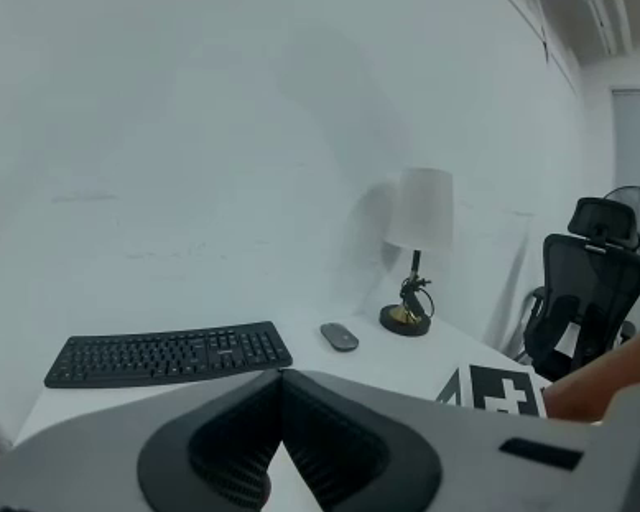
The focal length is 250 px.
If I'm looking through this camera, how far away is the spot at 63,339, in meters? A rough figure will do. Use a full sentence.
The spot at 63,339 sits 0.34 meters from the camera.

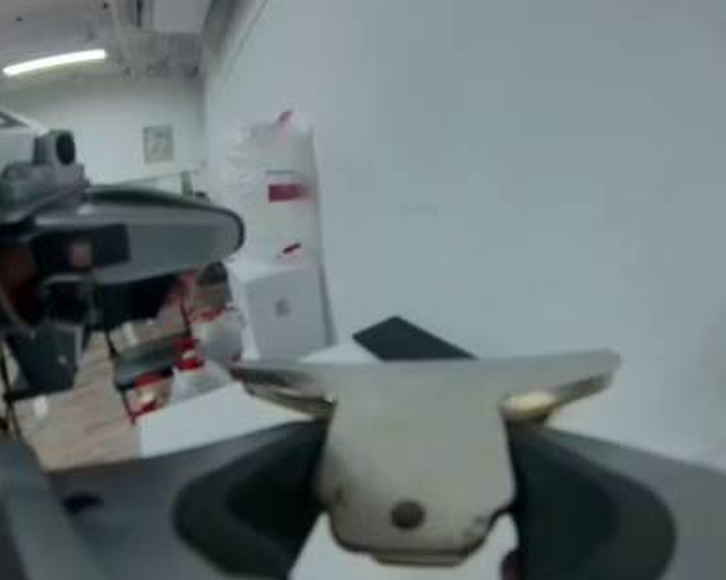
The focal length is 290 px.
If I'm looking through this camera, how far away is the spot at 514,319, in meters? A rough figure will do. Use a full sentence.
The spot at 514,319 sits 0.45 meters from the camera.

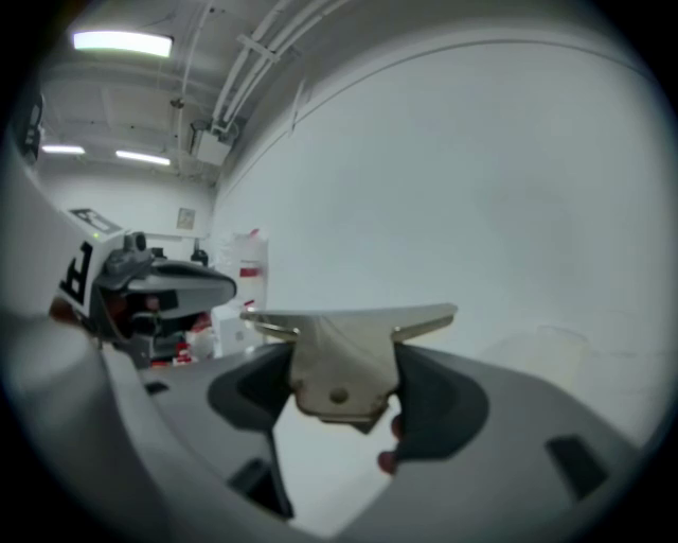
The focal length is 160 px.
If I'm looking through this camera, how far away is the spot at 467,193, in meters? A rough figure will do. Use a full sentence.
The spot at 467,193 sits 0.32 meters from the camera.

